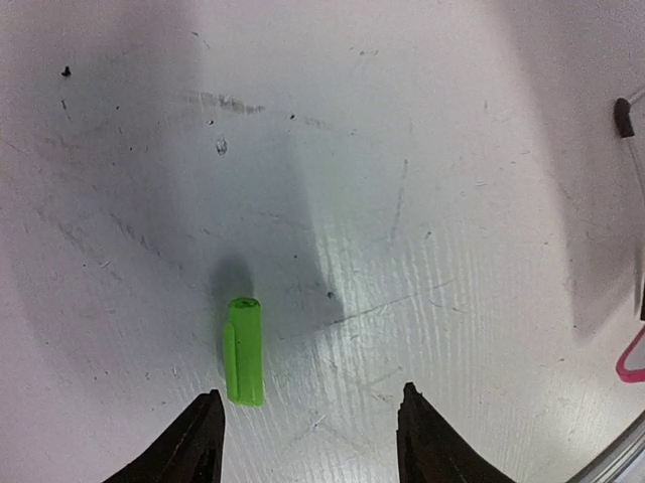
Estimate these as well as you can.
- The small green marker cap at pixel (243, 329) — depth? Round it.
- I'd estimate 0.11m.
